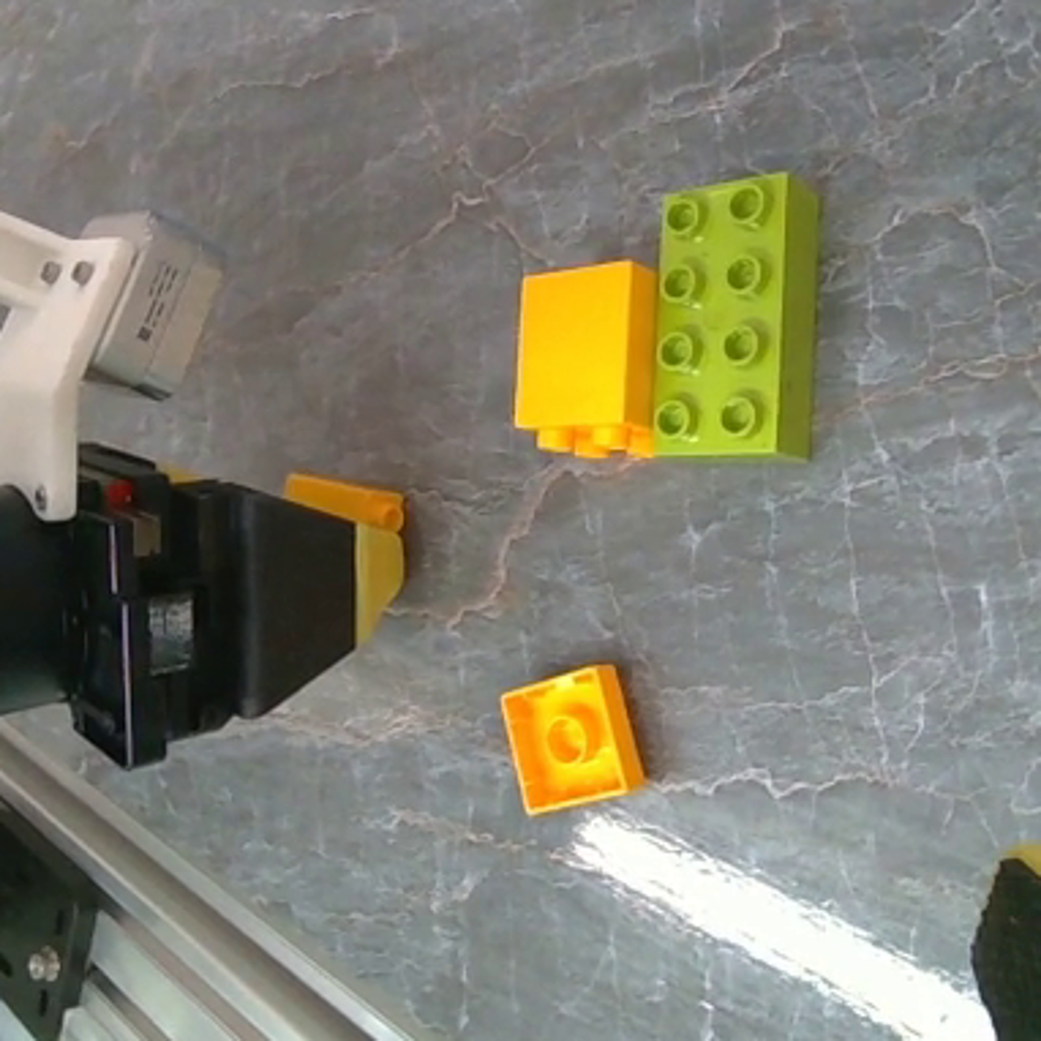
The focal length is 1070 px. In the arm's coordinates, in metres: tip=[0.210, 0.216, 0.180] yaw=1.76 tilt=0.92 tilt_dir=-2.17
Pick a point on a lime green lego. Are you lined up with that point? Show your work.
Lime green lego: at (737, 325)
Where the gripper would land if lowered vertically: (1006, 753)
Error right in the picture ≈ -0.042 m
Error up in the picture ≈ 0.093 m
Picture right, in the arm's axes = (cos(yaw), sin(yaw)) = (cos(1.76), sin(1.76)) = (-0.188, 0.982)
Picture up, in the arm's axes = (-sin(yaw), cos(yaw)) = (-0.982, -0.188)
Move = error right * picture right + error up * picture up = -0.042 * (-0.188, 0.982) + 0.093 * (-0.982, -0.188) = (-0.083, -0.059) m
New position = tip + move = (0.210, 0.216) + (-0.083, -0.059) = (0.127, 0.157) m
Distance to move = sqrt((-0.083)^2 + (-0.059)^2) = 0.102 m
Lined up (within 0.02 m)? 0.102 >= 0.02, so no
